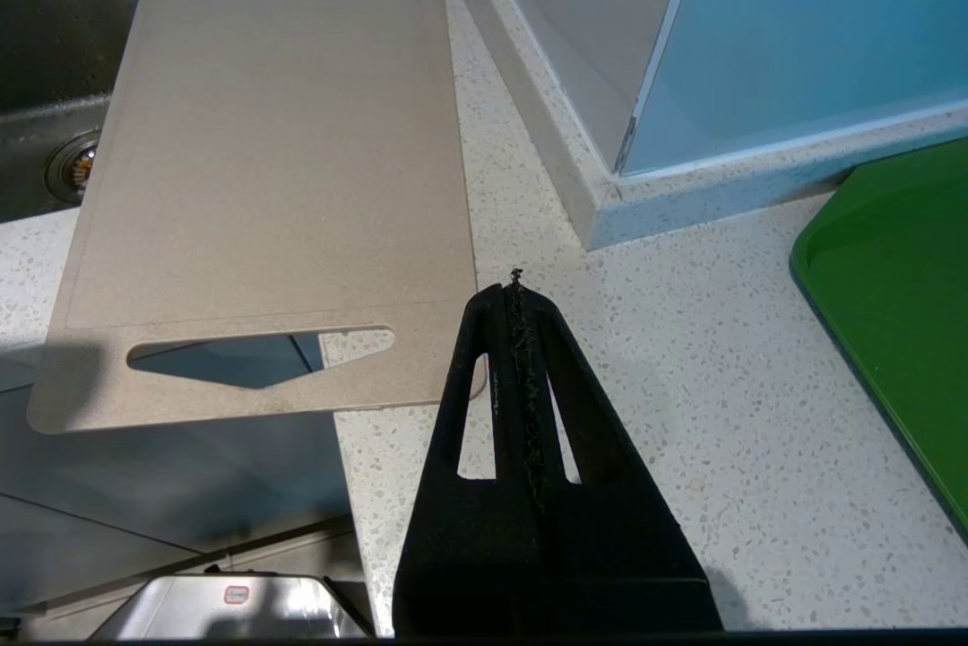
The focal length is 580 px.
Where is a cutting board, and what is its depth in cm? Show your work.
Position in the image: (275, 216)
Opposite edges: (80, 216), (467, 216)
Apparent size = 467 - 80 = 387 px
Physical size ~ 26.0 cm
Distance = focal length * physical size / apparent size = 580 * 26.0 / 387 = 39.0 cm
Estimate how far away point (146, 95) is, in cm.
43.6
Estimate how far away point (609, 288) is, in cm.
35.4
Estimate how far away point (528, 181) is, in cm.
39.0
